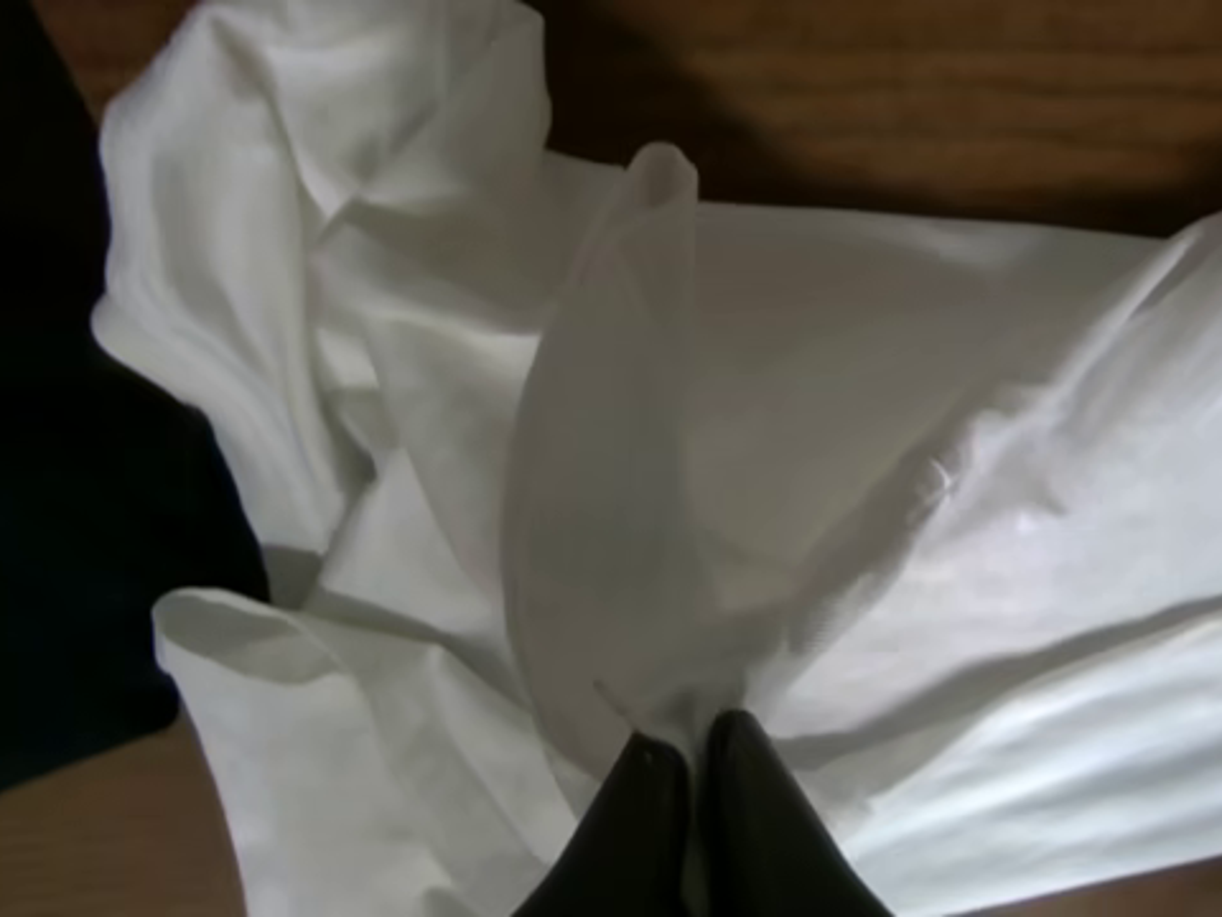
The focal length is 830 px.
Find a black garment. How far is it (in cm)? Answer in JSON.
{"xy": [59, 495], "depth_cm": 18.7}
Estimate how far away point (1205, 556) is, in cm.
25.2
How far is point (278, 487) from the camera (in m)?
0.20
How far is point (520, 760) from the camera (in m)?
0.23
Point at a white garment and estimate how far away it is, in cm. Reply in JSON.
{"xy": [1019, 497], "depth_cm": 24.0}
